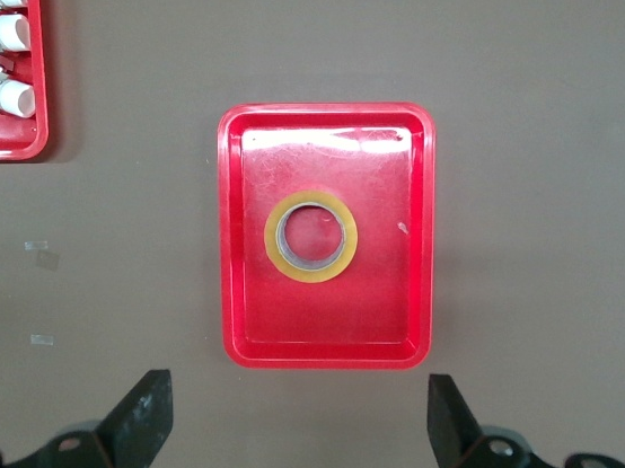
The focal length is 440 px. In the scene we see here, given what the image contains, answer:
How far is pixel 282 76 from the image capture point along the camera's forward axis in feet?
1.82

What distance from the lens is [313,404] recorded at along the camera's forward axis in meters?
0.60

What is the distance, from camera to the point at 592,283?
556mm

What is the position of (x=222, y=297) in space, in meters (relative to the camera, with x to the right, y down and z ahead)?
(-0.114, 0.080, 0.564)

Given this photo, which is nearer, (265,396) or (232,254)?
(232,254)

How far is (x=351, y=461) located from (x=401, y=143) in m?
0.44

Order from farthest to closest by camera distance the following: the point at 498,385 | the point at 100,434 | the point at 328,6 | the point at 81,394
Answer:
the point at 81,394 > the point at 498,385 > the point at 328,6 > the point at 100,434

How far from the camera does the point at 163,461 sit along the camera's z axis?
0.63m

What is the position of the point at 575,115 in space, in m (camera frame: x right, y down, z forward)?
(0.335, -0.151, 0.533)

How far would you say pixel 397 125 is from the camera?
0.55 m

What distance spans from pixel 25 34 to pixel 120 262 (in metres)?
0.30

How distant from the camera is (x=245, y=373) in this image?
0.60 metres

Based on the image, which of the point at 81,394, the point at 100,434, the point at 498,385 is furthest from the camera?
the point at 81,394

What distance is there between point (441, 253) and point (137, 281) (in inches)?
16.13

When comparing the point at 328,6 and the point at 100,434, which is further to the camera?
the point at 328,6

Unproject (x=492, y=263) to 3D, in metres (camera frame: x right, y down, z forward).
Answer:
(0.236, 0.038, 0.563)

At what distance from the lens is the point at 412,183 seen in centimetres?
55.7

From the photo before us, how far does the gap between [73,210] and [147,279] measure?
134mm

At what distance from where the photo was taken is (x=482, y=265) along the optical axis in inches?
22.20

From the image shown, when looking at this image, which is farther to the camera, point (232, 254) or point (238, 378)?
point (238, 378)

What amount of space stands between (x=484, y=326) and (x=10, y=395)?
2.179ft

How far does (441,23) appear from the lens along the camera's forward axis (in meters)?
0.53

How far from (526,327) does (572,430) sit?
16.0 centimetres
